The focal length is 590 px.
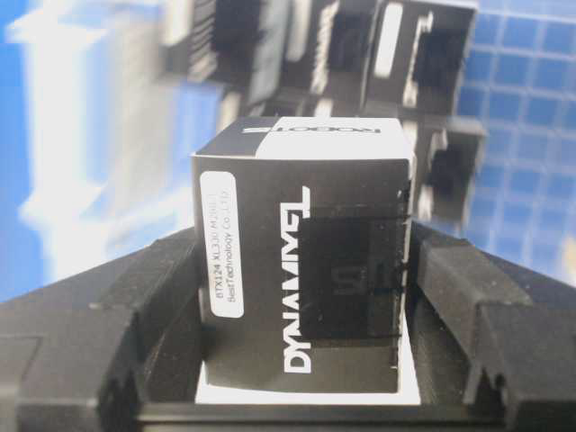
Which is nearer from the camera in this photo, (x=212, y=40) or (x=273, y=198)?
(x=273, y=198)

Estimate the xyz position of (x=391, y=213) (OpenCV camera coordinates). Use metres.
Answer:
(0.022, -0.002, 0.120)

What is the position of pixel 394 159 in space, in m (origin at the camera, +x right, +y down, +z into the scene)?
(0.022, -0.013, 0.116)

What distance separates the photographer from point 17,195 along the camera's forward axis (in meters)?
0.38

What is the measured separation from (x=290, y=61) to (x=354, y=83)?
0.124 ft

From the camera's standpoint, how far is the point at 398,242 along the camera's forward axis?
0.12 meters

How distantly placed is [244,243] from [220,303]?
1.7 cm

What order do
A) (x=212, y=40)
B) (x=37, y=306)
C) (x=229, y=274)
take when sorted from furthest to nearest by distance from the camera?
1. (x=212, y=40)
2. (x=229, y=274)
3. (x=37, y=306)

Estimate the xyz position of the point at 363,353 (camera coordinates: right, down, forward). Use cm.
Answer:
(1.8, 3.0, 13.4)

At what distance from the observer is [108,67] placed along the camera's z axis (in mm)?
287

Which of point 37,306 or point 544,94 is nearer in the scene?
point 37,306

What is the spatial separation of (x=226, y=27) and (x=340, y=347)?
20.1cm

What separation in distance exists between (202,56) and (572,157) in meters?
0.24

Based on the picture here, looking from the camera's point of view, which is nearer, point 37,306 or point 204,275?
point 37,306

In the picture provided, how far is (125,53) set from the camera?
28.8 cm

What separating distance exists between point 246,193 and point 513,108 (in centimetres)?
28.8

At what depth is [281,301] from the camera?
0.13 meters

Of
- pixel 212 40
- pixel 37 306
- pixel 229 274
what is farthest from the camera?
pixel 212 40

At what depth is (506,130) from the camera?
0.37 m

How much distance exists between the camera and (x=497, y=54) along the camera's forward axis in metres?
0.35

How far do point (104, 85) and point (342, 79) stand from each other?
127 mm

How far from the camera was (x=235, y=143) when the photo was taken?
0.432 feet

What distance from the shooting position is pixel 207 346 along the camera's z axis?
13.9 centimetres
